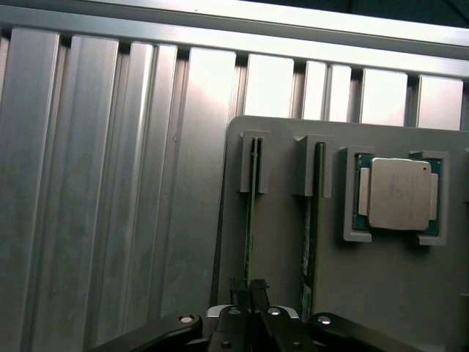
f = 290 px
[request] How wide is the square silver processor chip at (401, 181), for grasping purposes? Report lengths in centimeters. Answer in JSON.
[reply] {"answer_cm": 3.8}
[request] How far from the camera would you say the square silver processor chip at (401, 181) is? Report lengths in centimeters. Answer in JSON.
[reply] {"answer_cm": 17.3}
